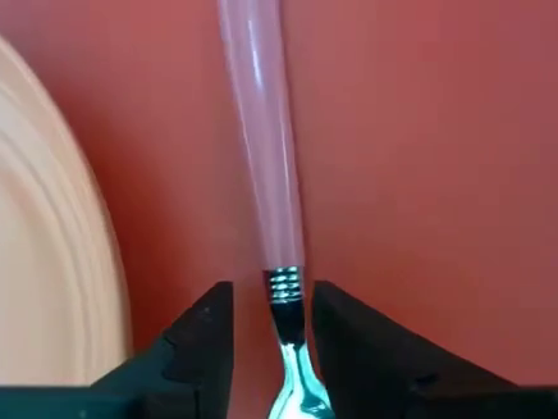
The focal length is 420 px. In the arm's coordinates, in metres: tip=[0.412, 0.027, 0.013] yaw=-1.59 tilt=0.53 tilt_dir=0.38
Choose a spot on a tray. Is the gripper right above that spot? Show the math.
Tray: pixel (465, 153)
Where the gripper would land: (279, 305)
Offset right in the picture ≈ 0.052 m
Offset up in the picture ≈ 0.041 m
Picture right, in the arm's axes = (cos(yaw), sin(yaw)) = (cos(-1.59), sin(-1.59)) = (-0.019, -1.000)
Picture up, in the arm's axes = (-sin(yaw), cos(yaw)) = (1.000, -0.019)
Move = offset right × picture right + offset up × picture up = 0.052 × (-0.019, -1.000) + 0.041 × (1.000, -0.019) = (0.040, -0.053) m
Goal = tip + move = (0.412, 0.027) + (0.040, -0.053) = (0.452, -0.026) m
Length of the move = √(0.040² + (-0.053)²) = 0.066 m
Lined up (within 0.02 m)? 0.066 ≥ 0.02, so no
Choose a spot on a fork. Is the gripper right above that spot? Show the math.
Fork: pixel (264, 192)
Where the gripper would land: (279, 305)
Offset right in the picture ≈ -0.004 m
Offset up in the picture ≈ 0.032 m
Picture right, in the arm's axes = (cos(yaw), sin(yaw)) = (cos(-1.59), sin(-1.59)) = (-0.019, -1.000)
Picture up, in the arm's axes = (-sin(yaw), cos(yaw)) = (1.000, -0.019)
Move = offset right × picture right + offset up × picture up = -0.004 × (-0.019, -1.000) + 0.032 × (1.000, -0.019) = (0.032, 0.003) m
Goal = tip + move = (0.412, 0.027) + (0.032, 0.003) = (0.444, 0.030) m
Length of the move = √(0.032² + 0.003²) = 0.032 m
Lined up (within 0.02 m)? 0.032 ≥ 0.02, so no
